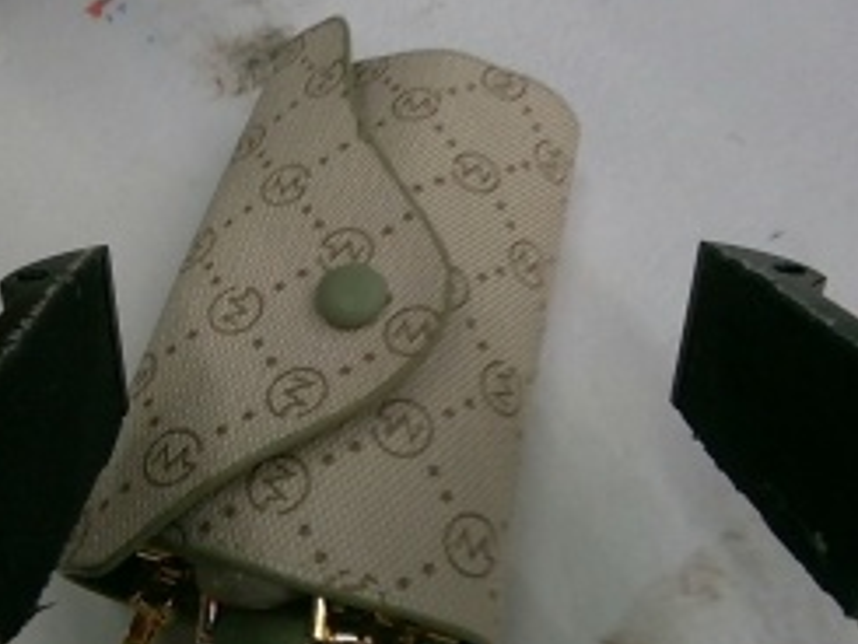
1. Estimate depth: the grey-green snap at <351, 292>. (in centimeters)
11
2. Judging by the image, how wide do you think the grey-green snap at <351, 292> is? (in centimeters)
1
